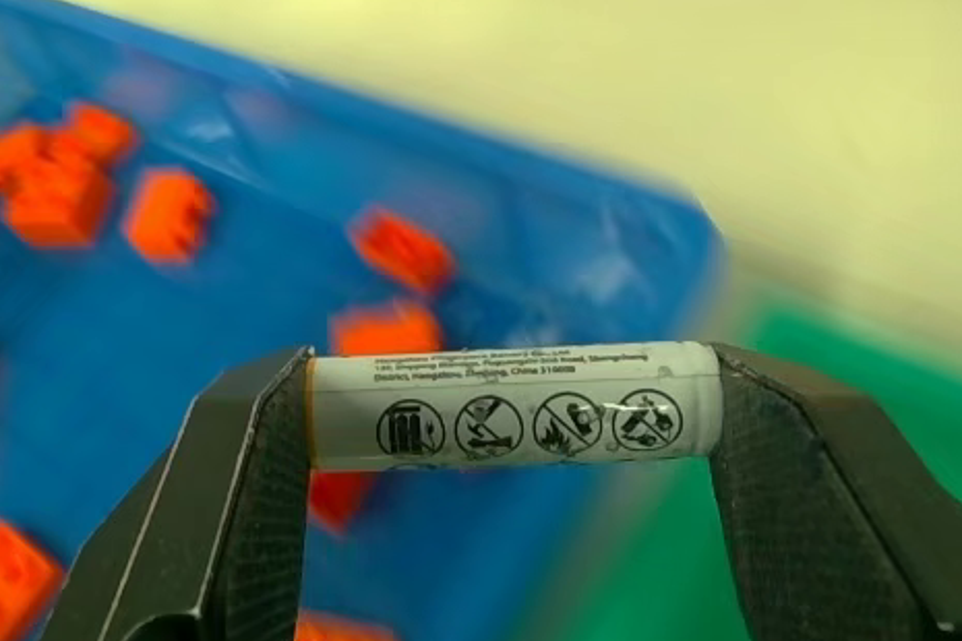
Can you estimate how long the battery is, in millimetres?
roughly 47 millimeters

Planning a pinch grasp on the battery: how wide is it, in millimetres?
roughly 13 millimeters

